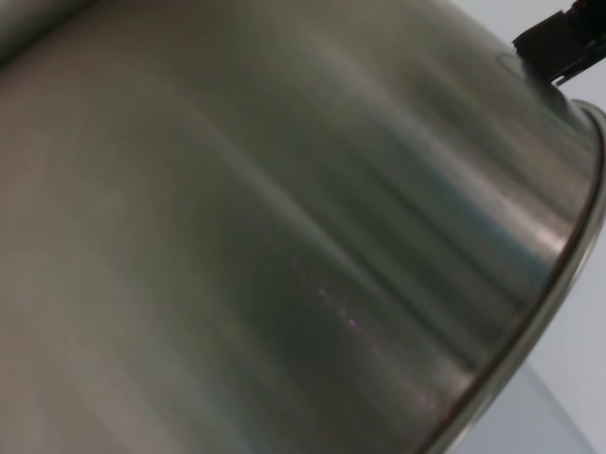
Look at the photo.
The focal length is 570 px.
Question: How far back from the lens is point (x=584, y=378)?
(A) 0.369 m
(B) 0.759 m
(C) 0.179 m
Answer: (B)

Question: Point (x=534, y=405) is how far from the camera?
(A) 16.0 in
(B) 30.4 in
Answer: (B)

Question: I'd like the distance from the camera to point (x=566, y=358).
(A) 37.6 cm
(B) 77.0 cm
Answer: (B)

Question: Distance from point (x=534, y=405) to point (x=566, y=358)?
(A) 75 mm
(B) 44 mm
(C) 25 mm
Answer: (A)

